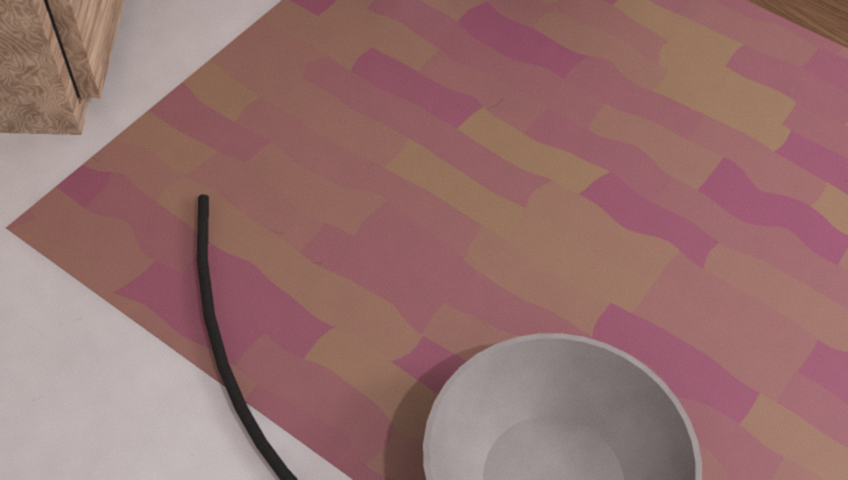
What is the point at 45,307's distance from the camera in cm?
58.0

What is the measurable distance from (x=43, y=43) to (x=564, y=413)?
34.5 centimetres

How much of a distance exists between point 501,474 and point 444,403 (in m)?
0.047

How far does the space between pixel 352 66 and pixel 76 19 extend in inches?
6.84

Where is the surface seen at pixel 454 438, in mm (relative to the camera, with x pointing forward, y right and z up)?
(521, 15, -96)

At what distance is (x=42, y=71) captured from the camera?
0.606m

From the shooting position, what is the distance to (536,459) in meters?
0.531

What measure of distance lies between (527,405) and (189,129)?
0.271 m

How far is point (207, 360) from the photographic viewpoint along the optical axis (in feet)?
1.846

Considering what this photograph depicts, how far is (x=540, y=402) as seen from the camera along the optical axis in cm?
54.5

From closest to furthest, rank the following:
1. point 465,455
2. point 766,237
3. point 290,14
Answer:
1. point 465,455
2. point 766,237
3. point 290,14

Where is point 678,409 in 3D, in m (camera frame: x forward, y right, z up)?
(0.514, 0.122, -0.081)

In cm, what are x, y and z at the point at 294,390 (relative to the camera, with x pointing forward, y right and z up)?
(55.4, -6.7, -7.8)

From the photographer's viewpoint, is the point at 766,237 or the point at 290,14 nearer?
the point at 766,237

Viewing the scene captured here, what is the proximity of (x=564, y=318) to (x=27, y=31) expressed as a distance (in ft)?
1.085

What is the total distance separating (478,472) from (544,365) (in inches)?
2.49

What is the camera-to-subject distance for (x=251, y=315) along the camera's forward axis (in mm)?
579

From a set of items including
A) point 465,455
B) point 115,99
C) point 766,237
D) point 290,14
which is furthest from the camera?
point 290,14

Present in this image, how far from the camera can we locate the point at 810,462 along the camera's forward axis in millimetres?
539

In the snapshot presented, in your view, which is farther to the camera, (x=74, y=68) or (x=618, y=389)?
(x=74, y=68)

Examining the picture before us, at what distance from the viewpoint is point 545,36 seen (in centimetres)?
71.0

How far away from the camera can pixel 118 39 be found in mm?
699
